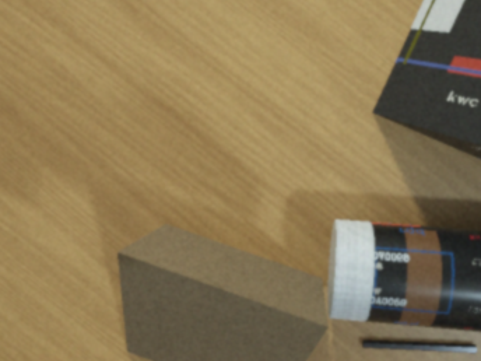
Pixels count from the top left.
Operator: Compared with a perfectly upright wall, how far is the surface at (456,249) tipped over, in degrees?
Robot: 44 degrees.
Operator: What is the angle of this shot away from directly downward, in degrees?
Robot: 8 degrees.
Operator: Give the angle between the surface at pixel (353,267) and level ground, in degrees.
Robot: 16 degrees.
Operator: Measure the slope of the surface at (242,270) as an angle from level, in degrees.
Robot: 90 degrees.
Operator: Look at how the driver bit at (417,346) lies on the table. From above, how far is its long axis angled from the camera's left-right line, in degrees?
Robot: 0 degrees.
